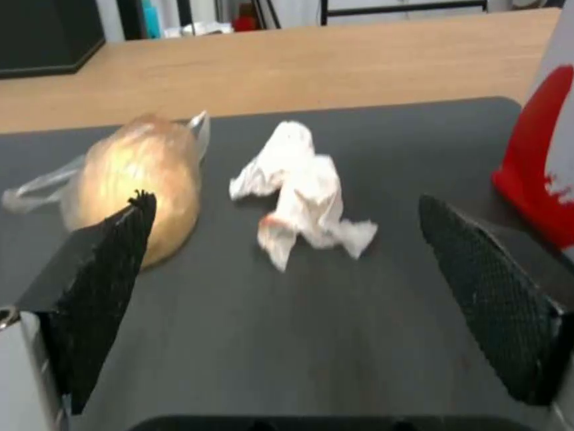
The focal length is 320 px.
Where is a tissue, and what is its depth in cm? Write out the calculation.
Position in the image: (309, 208)
Opposite edges: (258, 232), (338, 177)
Size in pixels = √((338 − 258)² + (232 − 177)²) = 97 px
Actual size ≈ 6.1 cm
Distance from the camera = focal length × actual size / size in pixels = 320 × 6.1 / 97 = 20.1 cm
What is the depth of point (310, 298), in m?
0.196
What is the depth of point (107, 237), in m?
0.095
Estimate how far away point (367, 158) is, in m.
0.287
